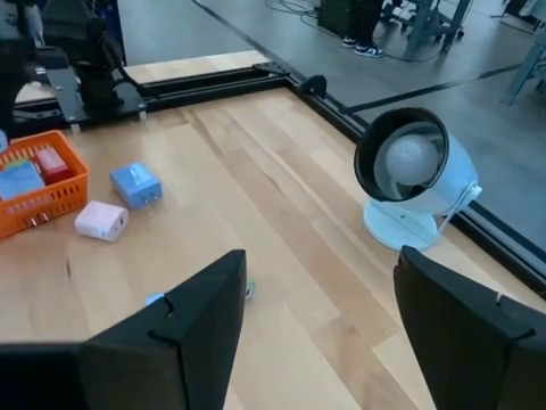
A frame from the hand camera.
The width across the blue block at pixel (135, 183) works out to 4.7 centimeters.
